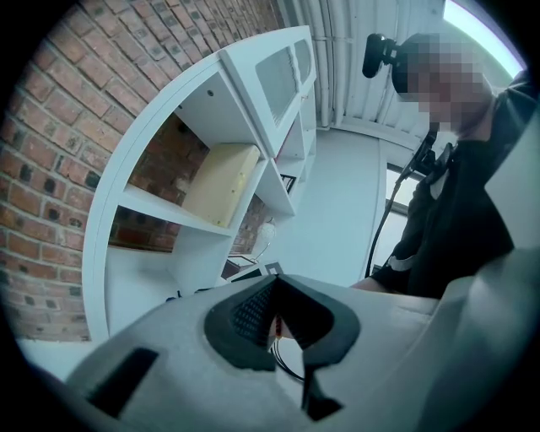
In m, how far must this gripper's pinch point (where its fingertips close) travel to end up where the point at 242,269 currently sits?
0.565

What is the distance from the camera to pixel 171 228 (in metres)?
0.448

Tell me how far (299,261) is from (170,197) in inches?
42.84

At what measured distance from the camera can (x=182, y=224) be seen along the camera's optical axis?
19.0 centimetres

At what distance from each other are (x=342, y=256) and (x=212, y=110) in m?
1.343

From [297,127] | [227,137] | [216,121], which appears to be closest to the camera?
[216,121]

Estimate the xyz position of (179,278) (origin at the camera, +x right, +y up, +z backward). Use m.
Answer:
(-0.319, -0.217, -0.353)

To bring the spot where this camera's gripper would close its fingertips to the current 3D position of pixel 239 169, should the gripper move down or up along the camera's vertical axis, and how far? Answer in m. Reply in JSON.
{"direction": "up", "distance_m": 0.167}

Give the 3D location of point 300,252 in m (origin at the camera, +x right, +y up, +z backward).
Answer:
(0.261, -0.360, -1.161)

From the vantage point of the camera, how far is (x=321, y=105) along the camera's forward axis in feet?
3.760

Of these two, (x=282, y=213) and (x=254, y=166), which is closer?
(x=254, y=166)

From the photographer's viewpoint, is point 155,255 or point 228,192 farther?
point 155,255

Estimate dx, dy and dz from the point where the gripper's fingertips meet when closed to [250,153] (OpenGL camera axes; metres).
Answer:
(-0.067, 0.213, -0.202)

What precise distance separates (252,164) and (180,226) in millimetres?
423

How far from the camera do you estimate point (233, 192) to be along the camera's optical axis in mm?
300

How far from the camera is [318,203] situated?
50.45 inches

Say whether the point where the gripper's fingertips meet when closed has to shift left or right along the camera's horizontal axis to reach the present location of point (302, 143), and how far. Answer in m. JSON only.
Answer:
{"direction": "right", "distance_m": 0.166}

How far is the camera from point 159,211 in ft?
0.489

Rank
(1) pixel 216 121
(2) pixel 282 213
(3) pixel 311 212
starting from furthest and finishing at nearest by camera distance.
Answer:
1. (3) pixel 311 212
2. (2) pixel 282 213
3. (1) pixel 216 121

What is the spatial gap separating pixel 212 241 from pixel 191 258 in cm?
10.5

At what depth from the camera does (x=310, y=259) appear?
113.2cm

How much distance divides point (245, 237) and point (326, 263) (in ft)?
2.549

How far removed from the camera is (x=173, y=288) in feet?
1.008

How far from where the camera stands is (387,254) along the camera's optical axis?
1266 mm

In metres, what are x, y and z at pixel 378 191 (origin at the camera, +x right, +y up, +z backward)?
(1.177, 0.262, -1.185)

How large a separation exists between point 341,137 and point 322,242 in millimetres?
1406
